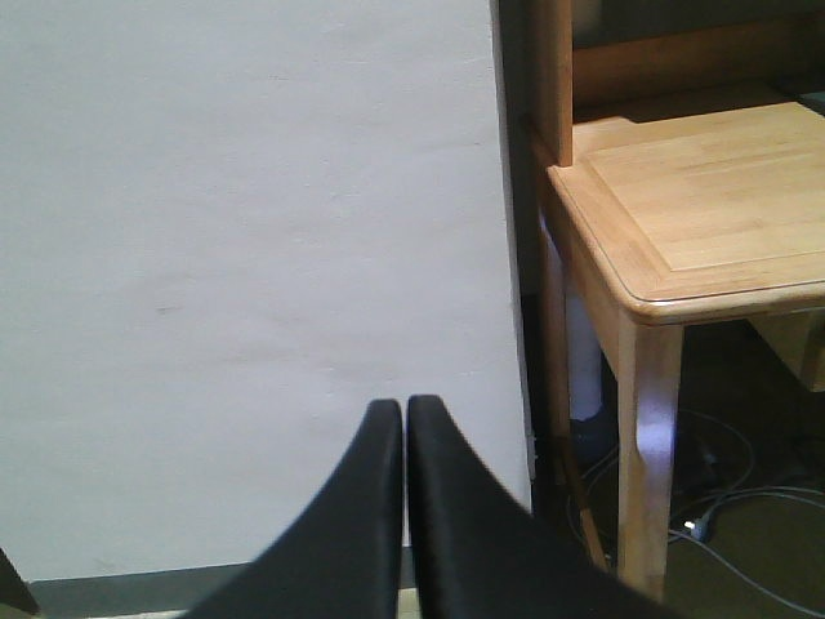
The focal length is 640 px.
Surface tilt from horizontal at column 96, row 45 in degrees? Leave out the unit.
90
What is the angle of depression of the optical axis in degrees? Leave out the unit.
32
